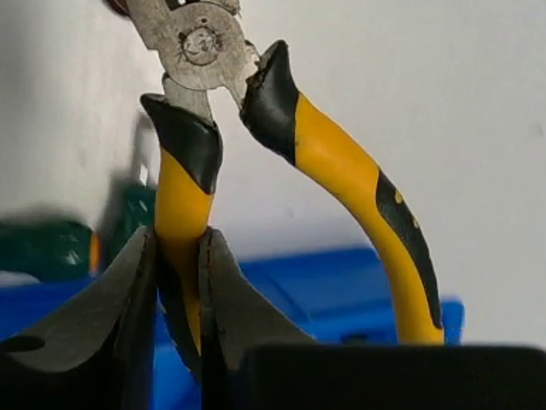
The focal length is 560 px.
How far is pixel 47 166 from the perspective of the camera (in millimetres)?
287

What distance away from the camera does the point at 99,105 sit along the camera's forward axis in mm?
287

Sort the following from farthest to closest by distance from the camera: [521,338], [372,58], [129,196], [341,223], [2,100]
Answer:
[521,338]
[341,223]
[372,58]
[129,196]
[2,100]

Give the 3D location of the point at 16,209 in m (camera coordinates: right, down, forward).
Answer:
(-0.140, 0.003, 0.288)

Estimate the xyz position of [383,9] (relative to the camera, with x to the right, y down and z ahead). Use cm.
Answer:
(6.5, -11.7, 33.5)

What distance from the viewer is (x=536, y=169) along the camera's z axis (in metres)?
0.432

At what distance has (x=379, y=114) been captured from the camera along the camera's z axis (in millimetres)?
360

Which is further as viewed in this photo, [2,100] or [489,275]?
[489,275]

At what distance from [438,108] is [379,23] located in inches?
2.96

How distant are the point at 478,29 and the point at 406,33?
0.054m

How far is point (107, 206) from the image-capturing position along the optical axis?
1.011ft

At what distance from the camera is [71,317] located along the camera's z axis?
83mm

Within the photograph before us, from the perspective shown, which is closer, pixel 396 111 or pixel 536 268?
pixel 396 111

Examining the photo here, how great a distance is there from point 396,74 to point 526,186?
5.97 inches

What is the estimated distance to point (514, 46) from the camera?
384 millimetres

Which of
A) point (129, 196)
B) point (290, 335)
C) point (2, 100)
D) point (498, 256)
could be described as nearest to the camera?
point (290, 335)

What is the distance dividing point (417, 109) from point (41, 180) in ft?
0.781

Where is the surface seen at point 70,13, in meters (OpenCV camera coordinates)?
(-0.102, -0.096, 0.265)

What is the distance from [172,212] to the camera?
12.9 centimetres

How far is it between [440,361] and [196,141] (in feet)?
0.309

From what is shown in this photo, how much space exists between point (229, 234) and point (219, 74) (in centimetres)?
23.4

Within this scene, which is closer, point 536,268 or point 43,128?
point 43,128

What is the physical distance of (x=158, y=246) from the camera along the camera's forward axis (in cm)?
12.9
